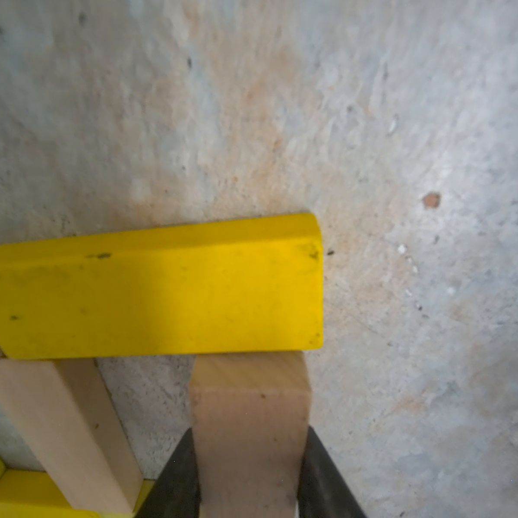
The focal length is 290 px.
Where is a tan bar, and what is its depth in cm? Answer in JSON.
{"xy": [251, 417], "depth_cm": 7.3}
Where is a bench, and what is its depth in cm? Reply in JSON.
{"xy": [477, 225], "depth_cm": 6.7}
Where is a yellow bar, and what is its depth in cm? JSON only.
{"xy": [140, 288], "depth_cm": 6.7}
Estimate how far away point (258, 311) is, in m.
0.068
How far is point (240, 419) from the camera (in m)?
0.073
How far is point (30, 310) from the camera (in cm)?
7.2
